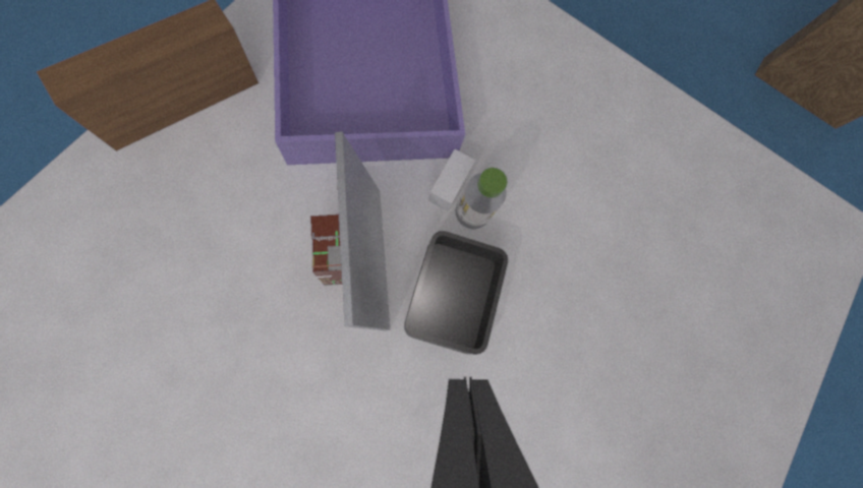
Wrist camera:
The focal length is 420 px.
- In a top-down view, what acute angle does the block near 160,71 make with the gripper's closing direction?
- Roughly 35 degrees.
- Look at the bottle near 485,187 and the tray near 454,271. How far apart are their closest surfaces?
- Roughly 1.0in.
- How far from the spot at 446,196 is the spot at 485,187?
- Roughly 3.3in.
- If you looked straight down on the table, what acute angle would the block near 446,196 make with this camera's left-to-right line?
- Roughly 62 degrees.
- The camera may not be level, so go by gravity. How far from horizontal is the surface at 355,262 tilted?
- Roughly 77 degrees.
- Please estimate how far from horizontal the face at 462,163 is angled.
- Roughly 0 degrees.
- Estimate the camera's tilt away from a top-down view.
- Roughly 16 degrees.
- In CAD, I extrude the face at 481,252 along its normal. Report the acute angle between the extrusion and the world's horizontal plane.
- Roughly 2 degrees.
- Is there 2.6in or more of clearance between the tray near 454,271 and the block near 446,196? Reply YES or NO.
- NO.
